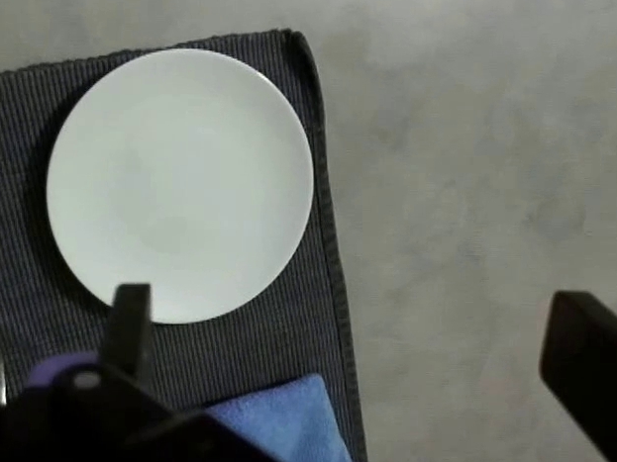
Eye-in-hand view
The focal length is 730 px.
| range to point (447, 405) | 48.3 cm |
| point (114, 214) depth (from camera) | 34.8 cm |
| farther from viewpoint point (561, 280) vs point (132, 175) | Point (561, 280) |
